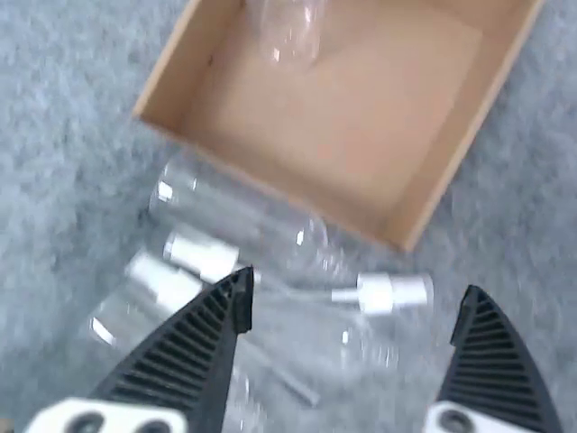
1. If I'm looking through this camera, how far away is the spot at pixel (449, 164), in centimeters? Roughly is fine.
20cm or so.
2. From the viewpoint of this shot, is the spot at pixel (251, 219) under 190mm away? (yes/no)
no
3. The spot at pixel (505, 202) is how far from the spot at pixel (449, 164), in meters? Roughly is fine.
Somewhere around 0.08m.
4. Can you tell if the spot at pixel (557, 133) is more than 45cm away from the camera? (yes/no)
no
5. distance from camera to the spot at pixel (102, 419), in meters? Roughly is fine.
It's about 0.07m away.
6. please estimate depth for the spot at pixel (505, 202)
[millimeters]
Somewhere near 257mm.
